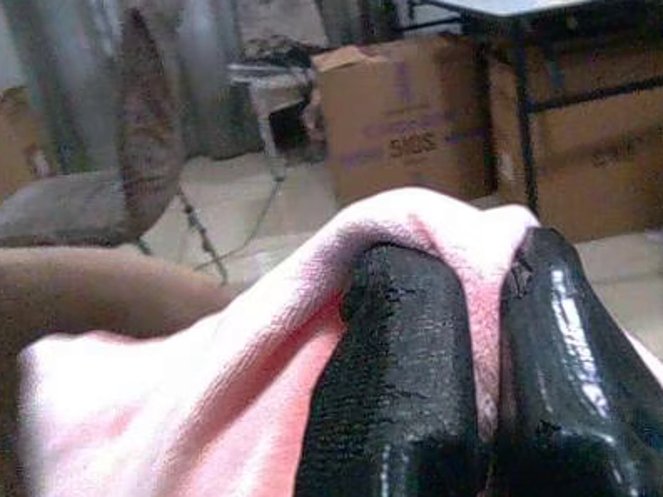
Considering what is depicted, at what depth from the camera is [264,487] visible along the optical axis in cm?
9.7

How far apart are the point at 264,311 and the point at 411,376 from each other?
0.042 meters

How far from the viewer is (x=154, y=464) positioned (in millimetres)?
107

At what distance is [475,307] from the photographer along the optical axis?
0.077 metres

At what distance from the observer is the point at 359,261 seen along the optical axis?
0.300 ft

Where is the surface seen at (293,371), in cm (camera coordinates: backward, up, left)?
(-10.1, -1.8, 0.5)

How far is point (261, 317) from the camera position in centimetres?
10.2

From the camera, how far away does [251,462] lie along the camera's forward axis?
99mm

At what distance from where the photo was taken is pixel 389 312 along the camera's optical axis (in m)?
0.074

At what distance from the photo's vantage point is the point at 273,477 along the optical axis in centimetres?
9.7

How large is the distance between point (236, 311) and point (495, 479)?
53 mm

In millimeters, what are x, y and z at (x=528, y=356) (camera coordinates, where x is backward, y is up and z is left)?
(-65, -10, -19)

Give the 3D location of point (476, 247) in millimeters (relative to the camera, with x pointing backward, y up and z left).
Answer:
(-83, 0, -18)

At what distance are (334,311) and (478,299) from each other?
25mm

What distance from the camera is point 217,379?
0.337ft
